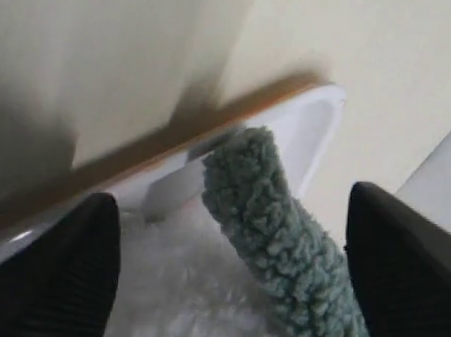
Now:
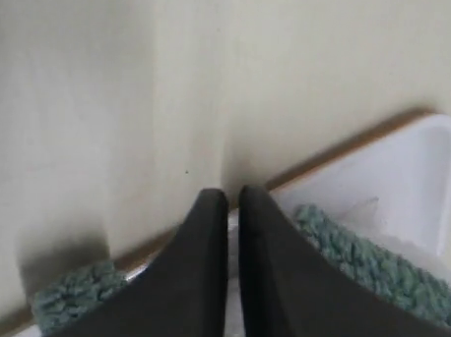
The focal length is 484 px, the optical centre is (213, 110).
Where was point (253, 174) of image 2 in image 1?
[73, 170]
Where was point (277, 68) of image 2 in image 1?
[130, 20]
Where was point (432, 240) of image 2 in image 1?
hidden
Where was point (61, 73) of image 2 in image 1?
out of view
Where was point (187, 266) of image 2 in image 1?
on the gripper
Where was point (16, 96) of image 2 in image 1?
out of view
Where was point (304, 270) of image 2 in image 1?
on the gripper
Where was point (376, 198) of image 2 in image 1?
hidden
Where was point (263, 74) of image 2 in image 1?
[105, 27]
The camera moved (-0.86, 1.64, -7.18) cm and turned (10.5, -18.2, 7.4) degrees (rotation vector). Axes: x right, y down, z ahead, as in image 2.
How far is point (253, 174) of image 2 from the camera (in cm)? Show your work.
Same point in image 1: (73, 170)
Lens distortion: small
Without the rotation = (73, 170) rotated by (-10.5, 18.2, -7.4) degrees = (243, 268)
Shift in y = 268 - 174 = 94 px
Pixels from centre = 268 - 110 = 158 px
Depth = (focal length × move down - pixels from centre × move ahead) / shift = (484 × 1.64 - 158 × (-7.18)) / 94 = (793.76 - (-1134.44)) / 94 = 1928.2 / 94 = 20.5 cm
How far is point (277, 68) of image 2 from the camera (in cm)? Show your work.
Same point in image 1: (130, 20)
Lens distortion: small
Without the rotation = (130, 20) rotated by (-10.5, 18.2, -7.4) degrees = (280, 112)
Shift in y = 112 - 68 = 44 px
Pixels from centre = 112 - 110 = 2 px
Depth = (focal length × move down - pixels from centre × move ahead) / shift = (484 × 1.64 - 2 × (-7.18)) / 44 = (793.76 - (-14.36)) / 44 = 808.12 / 44 = 18.4 cm
